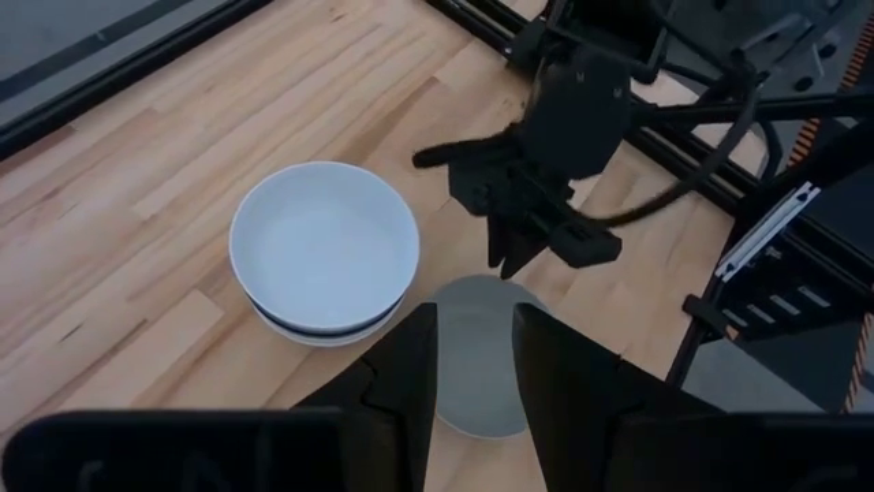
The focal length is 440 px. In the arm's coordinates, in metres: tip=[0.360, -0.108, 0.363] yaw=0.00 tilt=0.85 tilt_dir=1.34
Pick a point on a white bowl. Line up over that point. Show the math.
White bowl: pixel (322, 226)
Spot straight below the gripper: (355, 435)
Gap right in the picture ≈ -0.053 m
Gap up in the picture ≈ 0.173 m
Picture right, in the arm's axes = (cos(yaw), sin(yaw)) = (cos(0.00), sin(0.00)) = (1.000, 0.000)
Picture up, in the arm's axes = (-sin(yaw), cos(yaw)) = (0.000, 1.000)
Move = gap right × picture right + gap up × picture up = -0.053 × (1.000, 0.000) + 0.173 × (0.000, 1.000) = (-0.053, 0.173) m
Goal = tip + move = (0.360, -0.108) + (-0.053, 0.173) = (0.307, 0.065) m
Distance to move = √((-0.053)² + 0.173²) = 0.181 m
Lined up before moving (within 0.02 m)? 0.181 ≥ 0.02, so no
